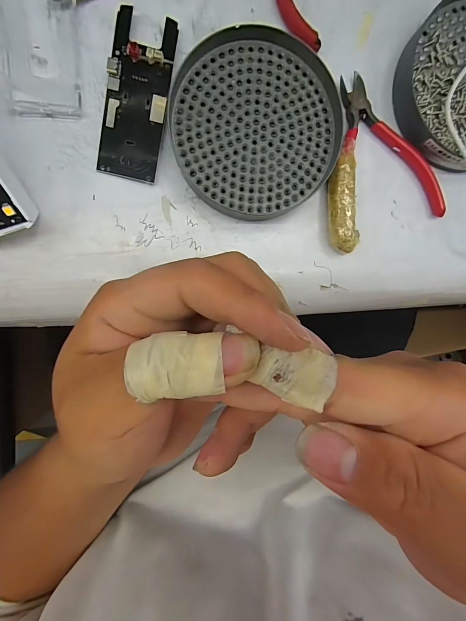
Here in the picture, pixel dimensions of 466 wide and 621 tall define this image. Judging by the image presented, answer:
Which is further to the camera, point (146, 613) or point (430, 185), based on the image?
point (430, 185)

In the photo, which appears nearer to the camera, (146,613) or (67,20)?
(146,613)

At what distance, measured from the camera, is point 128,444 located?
9.8cm

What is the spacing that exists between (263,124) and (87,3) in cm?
13.4

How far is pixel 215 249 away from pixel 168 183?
0.06m

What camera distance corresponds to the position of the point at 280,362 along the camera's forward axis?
0.09 m

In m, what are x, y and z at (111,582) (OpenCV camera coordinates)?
(-0.078, 0.174, 0.183)

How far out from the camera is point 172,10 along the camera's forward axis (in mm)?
193

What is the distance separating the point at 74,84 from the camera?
188 mm

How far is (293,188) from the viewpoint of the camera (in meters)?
0.20

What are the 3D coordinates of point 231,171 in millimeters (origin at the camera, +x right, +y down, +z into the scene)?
(-1, -96, 197)

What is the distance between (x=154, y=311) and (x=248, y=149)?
0.15 m

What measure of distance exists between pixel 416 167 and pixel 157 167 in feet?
0.63

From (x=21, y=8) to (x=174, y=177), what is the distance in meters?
0.14

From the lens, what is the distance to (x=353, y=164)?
20.2 centimetres

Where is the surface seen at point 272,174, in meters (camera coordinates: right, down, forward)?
(0.028, -0.095, 0.200)

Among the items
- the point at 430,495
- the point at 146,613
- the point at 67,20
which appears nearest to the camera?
the point at 430,495

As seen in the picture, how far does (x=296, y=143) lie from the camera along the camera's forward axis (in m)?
0.20

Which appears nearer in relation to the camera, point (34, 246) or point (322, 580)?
point (322, 580)

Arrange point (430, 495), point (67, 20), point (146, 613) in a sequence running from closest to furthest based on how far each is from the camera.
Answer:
point (430, 495), point (146, 613), point (67, 20)

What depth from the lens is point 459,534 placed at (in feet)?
0.25

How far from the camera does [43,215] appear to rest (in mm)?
196

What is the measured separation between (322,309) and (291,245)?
57mm
